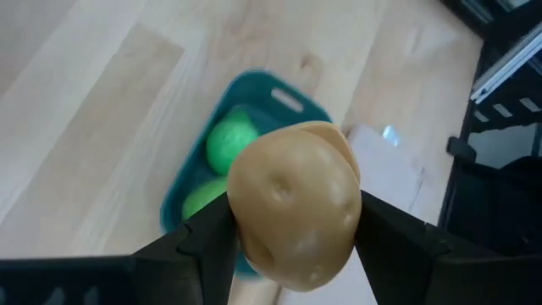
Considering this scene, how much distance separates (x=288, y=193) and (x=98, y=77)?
0.740 ft

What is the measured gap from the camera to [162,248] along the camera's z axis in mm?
61

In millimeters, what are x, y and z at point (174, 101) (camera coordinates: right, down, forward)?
(-90, -49, 249)

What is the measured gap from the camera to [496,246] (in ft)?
1.29

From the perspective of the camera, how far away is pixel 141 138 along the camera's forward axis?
0.776 feet

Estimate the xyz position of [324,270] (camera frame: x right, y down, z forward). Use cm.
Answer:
(1.6, 3.6, 8.7)

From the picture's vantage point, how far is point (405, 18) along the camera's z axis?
1.181 ft

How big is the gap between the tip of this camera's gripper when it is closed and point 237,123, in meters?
0.13

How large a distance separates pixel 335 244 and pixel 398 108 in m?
0.31

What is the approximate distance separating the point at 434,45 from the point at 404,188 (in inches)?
8.31

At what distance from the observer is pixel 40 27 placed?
21.7cm

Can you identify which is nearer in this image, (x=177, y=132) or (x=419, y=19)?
(x=177, y=132)

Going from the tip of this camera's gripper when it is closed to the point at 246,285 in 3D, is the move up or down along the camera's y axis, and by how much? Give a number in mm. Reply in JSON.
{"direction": "down", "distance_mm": 103}

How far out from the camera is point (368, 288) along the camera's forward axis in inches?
11.30

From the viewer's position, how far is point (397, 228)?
72mm

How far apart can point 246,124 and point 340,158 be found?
152 millimetres

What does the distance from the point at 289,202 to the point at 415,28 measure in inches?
15.24

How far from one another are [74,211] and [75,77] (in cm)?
10.9

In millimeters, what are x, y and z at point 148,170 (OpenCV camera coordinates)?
(-108, 13, 237)

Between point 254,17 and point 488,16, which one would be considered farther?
point 488,16

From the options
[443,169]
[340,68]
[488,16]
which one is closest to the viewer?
[340,68]

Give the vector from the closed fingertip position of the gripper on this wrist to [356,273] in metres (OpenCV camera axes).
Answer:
(0.076, 0.104, 0.175)

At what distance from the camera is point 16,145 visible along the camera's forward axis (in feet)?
0.67

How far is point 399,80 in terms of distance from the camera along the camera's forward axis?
1.138 feet

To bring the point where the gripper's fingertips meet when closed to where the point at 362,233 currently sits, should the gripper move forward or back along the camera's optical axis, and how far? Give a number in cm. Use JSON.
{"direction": "back", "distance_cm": 1.8}

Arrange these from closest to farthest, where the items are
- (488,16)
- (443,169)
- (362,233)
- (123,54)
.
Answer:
(362,233) < (123,54) < (443,169) < (488,16)

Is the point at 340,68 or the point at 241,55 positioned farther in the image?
the point at 340,68
